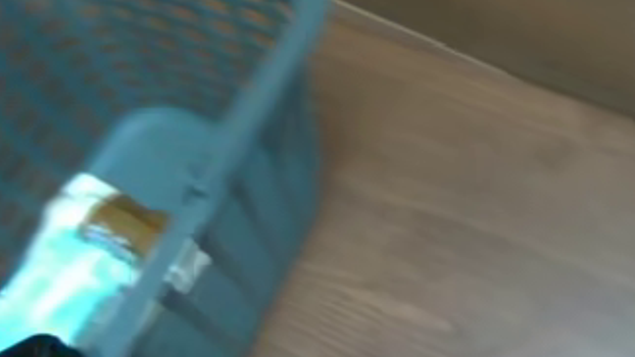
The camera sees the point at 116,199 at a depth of 60.6 cm.
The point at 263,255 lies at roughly 47.1 cm from the camera.
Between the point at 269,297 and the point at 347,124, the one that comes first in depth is the point at 269,297.
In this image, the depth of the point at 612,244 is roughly 54.5 cm.
